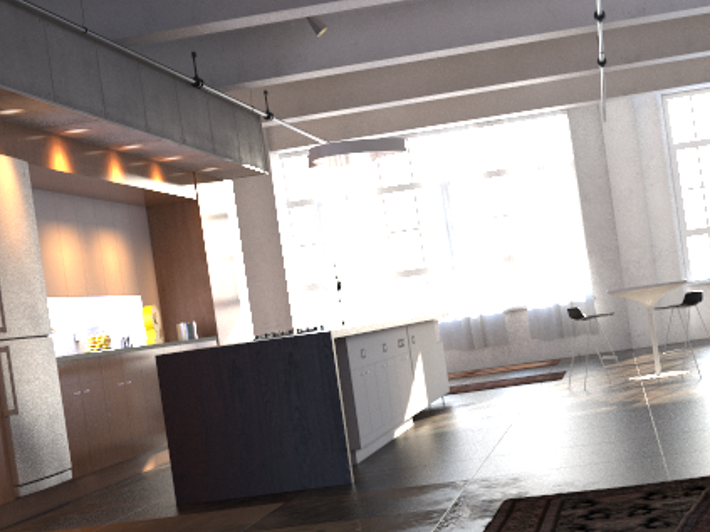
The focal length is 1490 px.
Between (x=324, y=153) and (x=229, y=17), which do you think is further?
(x=324, y=153)

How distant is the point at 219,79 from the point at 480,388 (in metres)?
5.03

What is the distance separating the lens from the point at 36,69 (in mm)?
9845

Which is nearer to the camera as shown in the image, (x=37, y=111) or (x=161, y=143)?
(x=37, y=111)

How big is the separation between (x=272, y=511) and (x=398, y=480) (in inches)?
37.5

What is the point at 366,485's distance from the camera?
8.95m

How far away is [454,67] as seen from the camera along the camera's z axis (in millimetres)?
17296

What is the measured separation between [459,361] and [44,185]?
1164 centimetres

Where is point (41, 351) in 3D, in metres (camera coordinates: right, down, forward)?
(-2.16, 0.59, 10.30)

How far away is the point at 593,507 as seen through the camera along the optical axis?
656 centimetres

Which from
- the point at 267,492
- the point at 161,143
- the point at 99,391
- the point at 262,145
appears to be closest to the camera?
the point at 267,492

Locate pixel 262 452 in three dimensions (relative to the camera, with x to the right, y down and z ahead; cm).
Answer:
(-58, 117, 930)

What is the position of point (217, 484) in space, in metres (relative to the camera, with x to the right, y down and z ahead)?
(-0.86, 1.38, 9.34)

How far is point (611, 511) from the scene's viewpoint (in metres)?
6.39

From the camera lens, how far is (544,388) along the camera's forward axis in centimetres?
1583

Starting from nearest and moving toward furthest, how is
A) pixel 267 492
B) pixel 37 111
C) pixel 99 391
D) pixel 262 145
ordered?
pixel 267 492, pixel 37 111, pixel 99 391, pixel 262 145

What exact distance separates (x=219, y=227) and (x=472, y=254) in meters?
7.79

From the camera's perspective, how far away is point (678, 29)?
16.9m

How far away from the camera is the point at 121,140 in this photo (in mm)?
12180

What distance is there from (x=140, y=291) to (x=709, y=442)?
7.32 metres

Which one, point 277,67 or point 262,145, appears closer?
point 277,67

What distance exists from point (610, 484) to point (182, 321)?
8264 mm

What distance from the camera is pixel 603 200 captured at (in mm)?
22509
